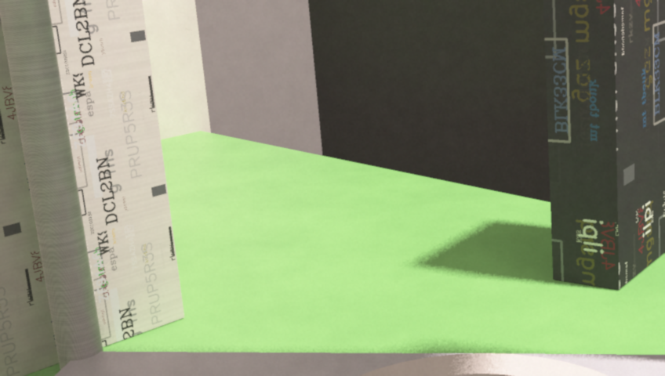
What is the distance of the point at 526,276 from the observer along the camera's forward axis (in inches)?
22.57

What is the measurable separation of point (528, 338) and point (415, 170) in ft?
1.980

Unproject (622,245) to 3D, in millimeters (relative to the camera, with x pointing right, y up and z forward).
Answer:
(154, -31, 538)

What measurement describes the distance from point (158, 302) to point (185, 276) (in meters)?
0.083

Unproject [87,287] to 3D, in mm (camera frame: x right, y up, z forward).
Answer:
(-116, -47, 479)

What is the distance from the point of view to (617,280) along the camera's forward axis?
53.9 centimetres

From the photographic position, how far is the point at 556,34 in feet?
1.722

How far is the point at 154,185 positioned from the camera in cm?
53.3

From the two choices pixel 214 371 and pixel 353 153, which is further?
pixel 353 153

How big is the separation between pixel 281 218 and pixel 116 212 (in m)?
0.225

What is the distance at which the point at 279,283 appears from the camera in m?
0.599

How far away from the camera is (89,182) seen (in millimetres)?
508

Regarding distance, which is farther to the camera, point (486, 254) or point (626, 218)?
point (486, 254)

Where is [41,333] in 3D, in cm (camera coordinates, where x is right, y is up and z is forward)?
(-14.5, -7.2, 50.3)

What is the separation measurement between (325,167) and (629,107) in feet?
1.253

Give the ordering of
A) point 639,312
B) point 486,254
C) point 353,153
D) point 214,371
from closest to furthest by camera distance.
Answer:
1. point 214,371
2. point 639,312
3. point 486,254
4. point 353,153

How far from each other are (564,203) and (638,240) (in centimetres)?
4.8

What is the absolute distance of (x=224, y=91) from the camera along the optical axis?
3770 millimetres

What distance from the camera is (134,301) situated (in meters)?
0.535

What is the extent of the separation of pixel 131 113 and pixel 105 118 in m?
0.015

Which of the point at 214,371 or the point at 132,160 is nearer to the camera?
the point at 214,371

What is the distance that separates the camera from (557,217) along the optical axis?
21.73 inches

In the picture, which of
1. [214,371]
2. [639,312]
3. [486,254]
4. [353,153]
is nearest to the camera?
[214,371]
